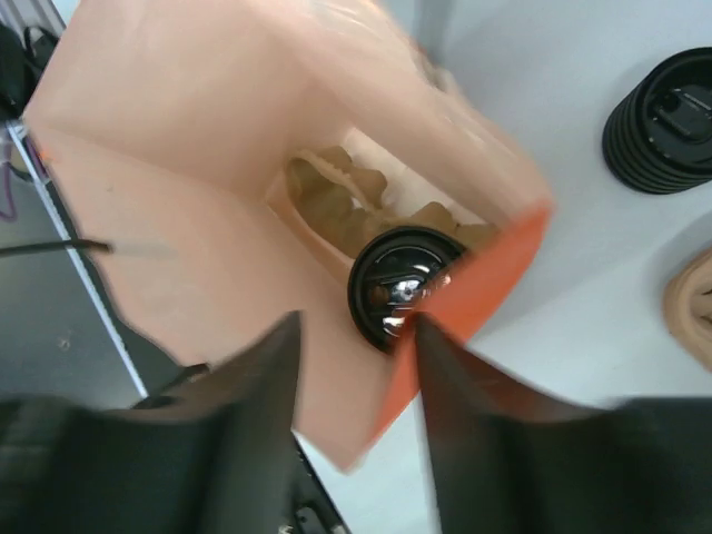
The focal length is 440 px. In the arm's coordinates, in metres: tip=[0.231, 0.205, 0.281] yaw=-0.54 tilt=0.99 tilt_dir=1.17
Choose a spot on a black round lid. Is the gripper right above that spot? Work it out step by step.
Black round lid: pixel (392, 272)
Going straight down, the gripper lands at: (421, 312)
Offset right in the picture ≈ -0.011 m
Offset up in the picture ≈ 0.028 m
Picture right, in the arm's axes = (cos(yaw), sin(yaw)) = (cos(-0.54), sin(-0.54)) = (0.858, -0.514)
Picture up, in the arm's axes = (-sin(yaw), cos(yaw)) = (0.514, 0.858)
Move = offset right · picture right + offset up · picture up = -0.011 · (0.858, -0.514) + 0.028 · (0.514, 0.858) = (0.005, 0.030) m
Goal = tip + move = (0.231, 0.205) + (0.005, 0.030) = (0.236, 0.235) m
Distance to move = √(0.005² + 0.030²) = 0.030 m
Lined up (within 0.02 m)? 0.030 ≥ 0.02, so no
